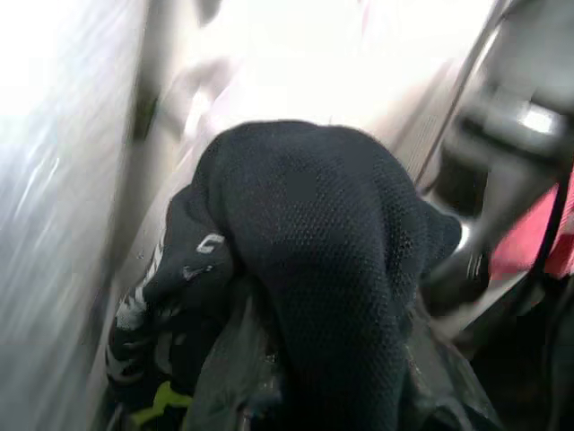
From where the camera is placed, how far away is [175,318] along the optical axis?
93 millimetres

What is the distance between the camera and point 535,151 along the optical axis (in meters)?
0.19

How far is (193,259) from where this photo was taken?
3.31 inches

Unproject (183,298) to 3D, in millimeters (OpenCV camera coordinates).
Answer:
(-26, 20, 89)

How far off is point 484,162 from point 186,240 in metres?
0.18

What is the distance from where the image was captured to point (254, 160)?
75mm

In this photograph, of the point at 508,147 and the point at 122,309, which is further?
the point at 508,147

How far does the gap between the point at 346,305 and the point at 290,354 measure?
0.01 metres

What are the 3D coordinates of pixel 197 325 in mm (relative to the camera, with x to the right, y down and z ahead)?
(-24, 29, 94)

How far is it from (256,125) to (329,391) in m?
0.06

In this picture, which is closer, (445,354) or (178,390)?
(445,354)

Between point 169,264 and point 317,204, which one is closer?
point 317,204

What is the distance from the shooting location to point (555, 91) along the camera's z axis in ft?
0.58

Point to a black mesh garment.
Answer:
(333,261)

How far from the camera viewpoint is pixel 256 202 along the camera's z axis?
6.9cm

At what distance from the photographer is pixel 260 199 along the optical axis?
6.8 cm

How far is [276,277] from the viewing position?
0.06 metres
